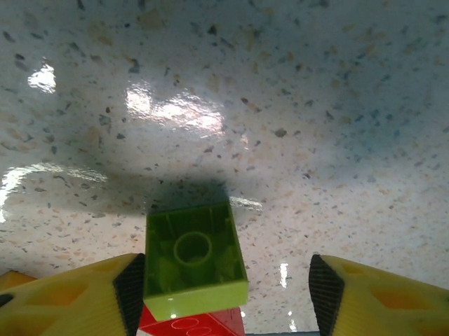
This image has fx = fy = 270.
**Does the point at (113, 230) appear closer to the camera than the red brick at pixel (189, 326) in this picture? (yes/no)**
Yes.

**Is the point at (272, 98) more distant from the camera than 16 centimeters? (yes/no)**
No.

